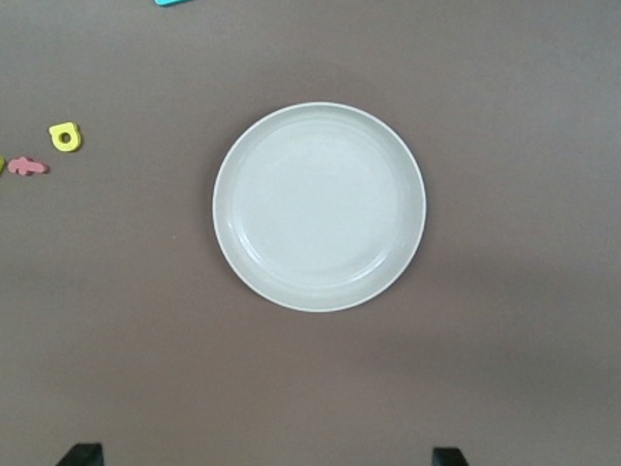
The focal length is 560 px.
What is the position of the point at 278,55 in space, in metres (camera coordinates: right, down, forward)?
(-0.029, -0.161, 0.513)

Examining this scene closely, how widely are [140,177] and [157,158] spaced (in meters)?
0.03

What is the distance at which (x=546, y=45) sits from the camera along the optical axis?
0.51m

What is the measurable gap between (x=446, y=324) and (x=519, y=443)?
16.8 cm

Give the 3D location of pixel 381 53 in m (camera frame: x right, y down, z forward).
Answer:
(0.065, -0.163, 0.513)

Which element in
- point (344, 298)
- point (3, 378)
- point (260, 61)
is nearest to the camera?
point (260, 61)

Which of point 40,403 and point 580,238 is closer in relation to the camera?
point 580,238

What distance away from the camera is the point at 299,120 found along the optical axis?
51.4 centimetres

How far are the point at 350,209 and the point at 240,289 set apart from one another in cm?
13.8

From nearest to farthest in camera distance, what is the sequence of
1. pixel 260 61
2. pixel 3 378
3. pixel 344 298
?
pixel 260 61 → pixel 344 298 → pixel 3 378

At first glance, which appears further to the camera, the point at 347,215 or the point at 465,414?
the point at 465,414

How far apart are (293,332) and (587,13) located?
408mm

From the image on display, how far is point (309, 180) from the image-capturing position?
0.53 meters

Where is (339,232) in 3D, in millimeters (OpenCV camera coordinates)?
(29, 0, 544)

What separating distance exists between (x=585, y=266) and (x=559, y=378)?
4.93 inches

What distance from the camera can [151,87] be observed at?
1.702 ft

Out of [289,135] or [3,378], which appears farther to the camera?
[3,378]

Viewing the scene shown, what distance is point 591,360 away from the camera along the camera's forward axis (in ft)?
1.90

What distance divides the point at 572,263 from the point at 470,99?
0.20 m

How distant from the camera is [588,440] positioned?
0.60m

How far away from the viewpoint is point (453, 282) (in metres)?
0.56

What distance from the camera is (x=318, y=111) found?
50.8 cm

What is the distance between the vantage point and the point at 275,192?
534 millimetres
